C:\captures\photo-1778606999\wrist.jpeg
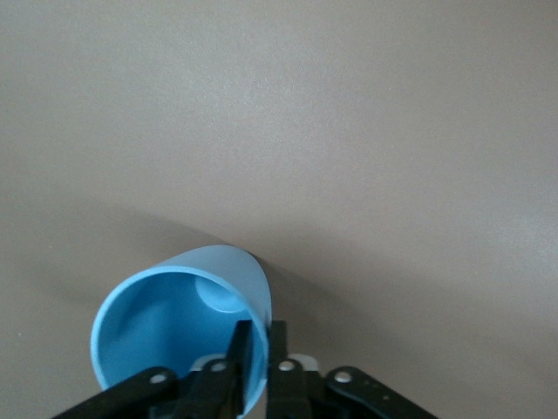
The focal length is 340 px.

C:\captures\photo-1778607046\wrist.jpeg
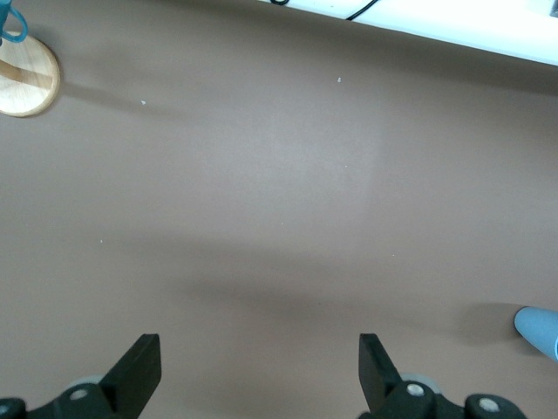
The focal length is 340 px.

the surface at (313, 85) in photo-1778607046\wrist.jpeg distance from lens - 55.8 cm.
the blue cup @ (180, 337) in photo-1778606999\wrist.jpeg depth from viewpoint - 20.6 cm.
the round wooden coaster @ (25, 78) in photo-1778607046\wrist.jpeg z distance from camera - 53.4 cm.
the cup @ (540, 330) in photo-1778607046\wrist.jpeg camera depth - 53.5 cm.
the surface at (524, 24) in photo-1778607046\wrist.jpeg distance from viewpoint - 48.4 cm.
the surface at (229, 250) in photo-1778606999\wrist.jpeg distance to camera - 22.3 cm.
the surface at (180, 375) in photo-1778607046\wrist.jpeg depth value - 60.0 cm.
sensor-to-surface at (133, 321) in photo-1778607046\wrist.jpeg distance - 59.0 cm.
